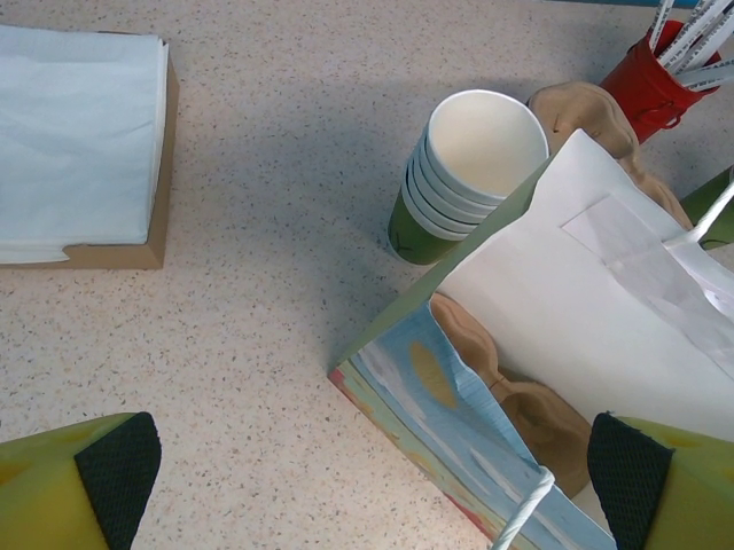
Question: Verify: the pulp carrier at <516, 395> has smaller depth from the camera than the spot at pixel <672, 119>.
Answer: yes

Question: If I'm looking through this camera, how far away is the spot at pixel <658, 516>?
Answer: 72 millimeters

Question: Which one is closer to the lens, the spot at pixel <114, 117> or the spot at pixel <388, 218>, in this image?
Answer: the spot at pixel <114, 117>

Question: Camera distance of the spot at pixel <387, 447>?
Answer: 390 millimeters

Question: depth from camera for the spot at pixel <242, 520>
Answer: 349 millimeters

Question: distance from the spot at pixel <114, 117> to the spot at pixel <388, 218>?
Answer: 263 millimeters

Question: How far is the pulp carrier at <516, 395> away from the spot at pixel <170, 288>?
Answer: 313 millimeters

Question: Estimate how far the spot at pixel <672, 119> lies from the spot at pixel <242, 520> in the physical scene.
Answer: 594 millimeters

